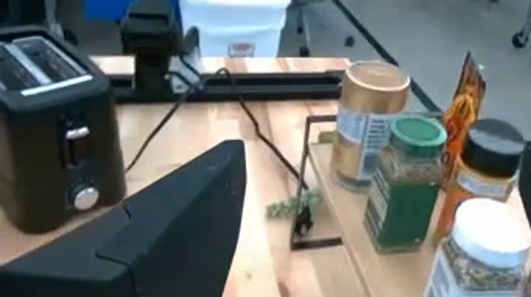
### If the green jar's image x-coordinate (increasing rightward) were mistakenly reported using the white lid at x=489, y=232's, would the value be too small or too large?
Too large

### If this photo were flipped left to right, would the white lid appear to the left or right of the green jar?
Left

